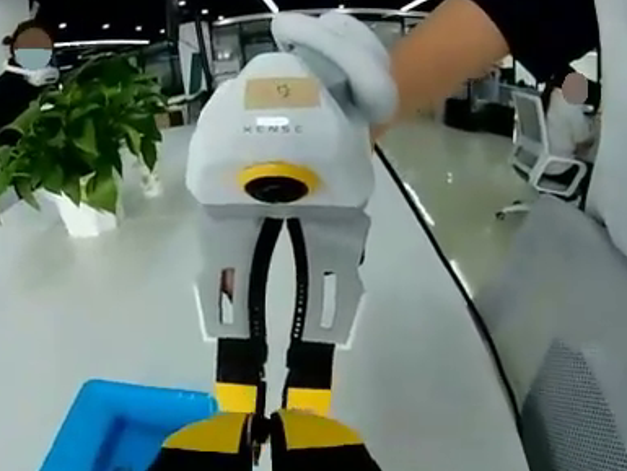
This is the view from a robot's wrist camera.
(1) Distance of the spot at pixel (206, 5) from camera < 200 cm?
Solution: no
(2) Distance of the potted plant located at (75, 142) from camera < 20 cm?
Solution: no
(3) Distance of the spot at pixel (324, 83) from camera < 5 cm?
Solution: no
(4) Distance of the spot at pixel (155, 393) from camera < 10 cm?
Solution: no
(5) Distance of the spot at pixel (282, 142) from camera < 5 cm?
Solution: no
